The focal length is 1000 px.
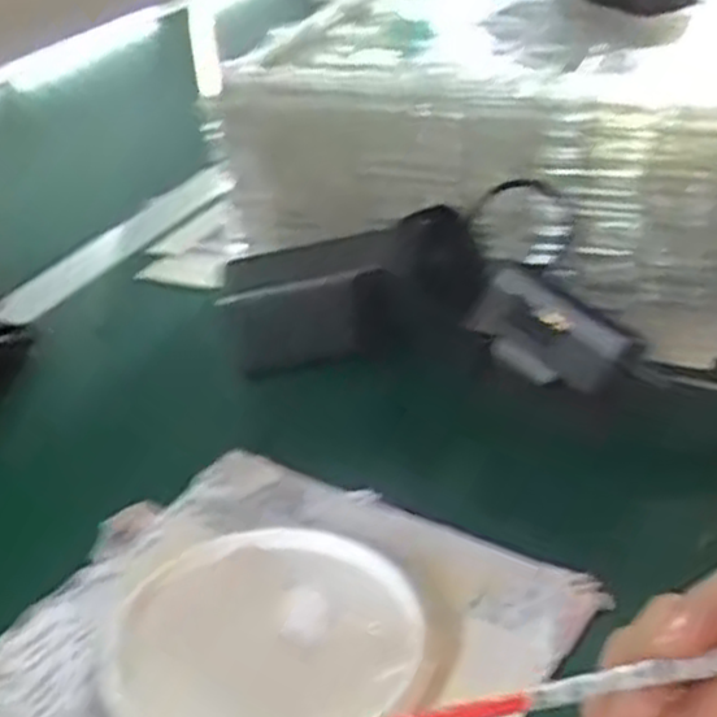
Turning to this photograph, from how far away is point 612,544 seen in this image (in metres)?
0.565

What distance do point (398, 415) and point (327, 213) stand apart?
0.140 metres

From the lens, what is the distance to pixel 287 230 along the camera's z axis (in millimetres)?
639

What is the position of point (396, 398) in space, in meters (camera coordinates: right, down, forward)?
(0.021, 0.022, 0.553)

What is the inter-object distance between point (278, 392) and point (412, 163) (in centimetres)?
15.1

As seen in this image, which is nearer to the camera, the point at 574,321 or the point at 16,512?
the point at 574,321

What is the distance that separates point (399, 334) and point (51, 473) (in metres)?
0.248

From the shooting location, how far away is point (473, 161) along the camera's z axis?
0.558 meters

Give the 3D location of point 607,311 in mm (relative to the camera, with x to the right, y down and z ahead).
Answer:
(140, -27, 570)

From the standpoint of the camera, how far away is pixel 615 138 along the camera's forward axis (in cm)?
52.6

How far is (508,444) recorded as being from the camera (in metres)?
0.546

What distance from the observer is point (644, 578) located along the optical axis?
567mm

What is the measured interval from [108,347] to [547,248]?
0.269 m

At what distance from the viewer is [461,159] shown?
0.558 metres

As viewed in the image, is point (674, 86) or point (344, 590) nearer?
point (344, 590)

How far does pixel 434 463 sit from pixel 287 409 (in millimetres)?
91

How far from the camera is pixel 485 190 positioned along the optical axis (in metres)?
0.566

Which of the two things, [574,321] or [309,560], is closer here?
[309,560]

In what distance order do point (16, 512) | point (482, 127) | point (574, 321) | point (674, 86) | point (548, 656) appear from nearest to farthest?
point (548, 656), point (574, 321), point (482, 127), point (16, 512), point (674, 86)

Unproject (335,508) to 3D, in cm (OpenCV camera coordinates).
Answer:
(-1.1, 7.0, 46.2)

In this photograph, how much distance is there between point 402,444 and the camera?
57.3cm

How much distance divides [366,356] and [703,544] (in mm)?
207

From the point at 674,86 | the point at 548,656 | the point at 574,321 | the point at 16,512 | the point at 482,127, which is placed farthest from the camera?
the point at 674,86
